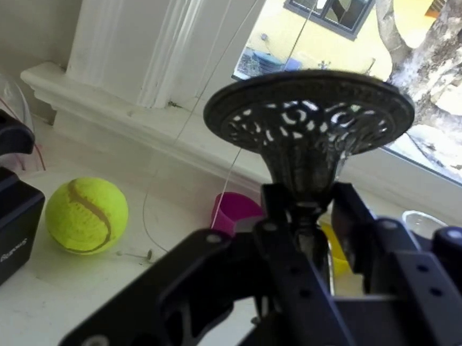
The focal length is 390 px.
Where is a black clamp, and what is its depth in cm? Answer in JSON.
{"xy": [2, 229], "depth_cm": 23.7}
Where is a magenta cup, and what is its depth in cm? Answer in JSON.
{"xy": [232, 209], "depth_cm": 44.6}
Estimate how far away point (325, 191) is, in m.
0.16
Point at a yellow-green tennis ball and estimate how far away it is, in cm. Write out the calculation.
Position in the image: (87, 215)
Opposite edges: (59, 187), (115, 243)
Size in pixels = sqrt((115 - 59)^2 + (243 - 187)^2) = 79 px
Actual size: about 6.3 cm
Distance = focal length * actual size / size in pixels = 390 * 6.3 / 79 = 31.1 cm
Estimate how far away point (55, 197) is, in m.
0.31
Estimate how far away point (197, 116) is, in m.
0.50
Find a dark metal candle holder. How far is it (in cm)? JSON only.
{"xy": [301, 167], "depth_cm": 15.7}
